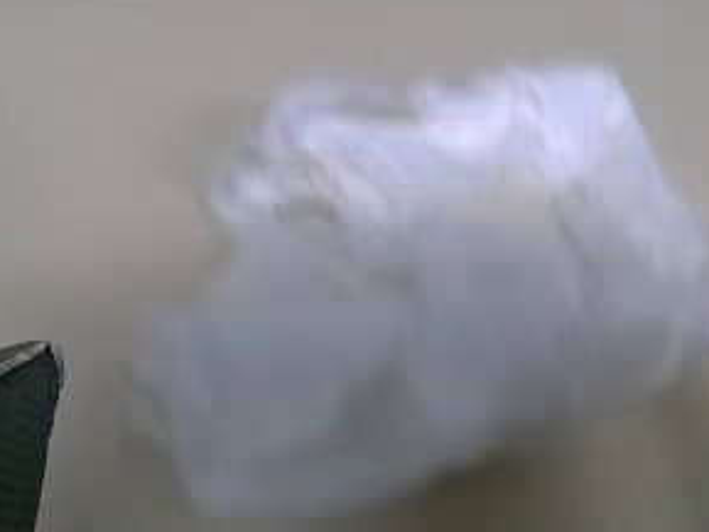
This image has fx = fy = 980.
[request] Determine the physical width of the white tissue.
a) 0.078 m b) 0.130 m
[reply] a
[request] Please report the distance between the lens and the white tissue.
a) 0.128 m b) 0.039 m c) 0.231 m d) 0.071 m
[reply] a
